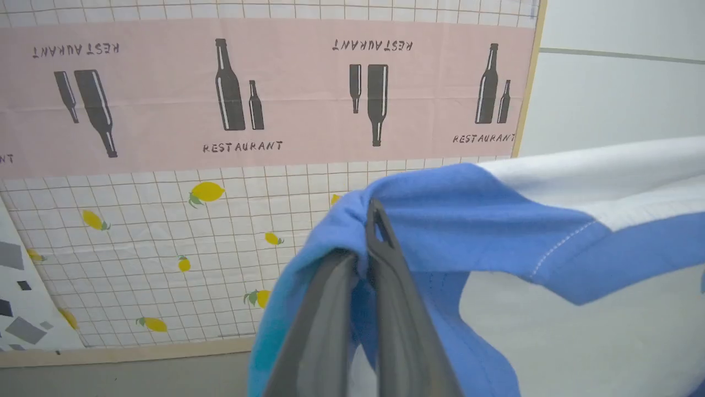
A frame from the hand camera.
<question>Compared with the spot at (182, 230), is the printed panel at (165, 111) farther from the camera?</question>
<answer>no</answer>
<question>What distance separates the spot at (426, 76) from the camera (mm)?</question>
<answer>around 630mm</answer>
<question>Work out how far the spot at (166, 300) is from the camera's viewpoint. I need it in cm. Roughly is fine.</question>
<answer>around 74cm</answer>
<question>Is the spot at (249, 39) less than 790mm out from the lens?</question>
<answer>yes</answer>
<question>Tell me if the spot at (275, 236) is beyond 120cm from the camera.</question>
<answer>no</answer>
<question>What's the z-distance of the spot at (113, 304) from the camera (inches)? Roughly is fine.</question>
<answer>around 28in</answer>
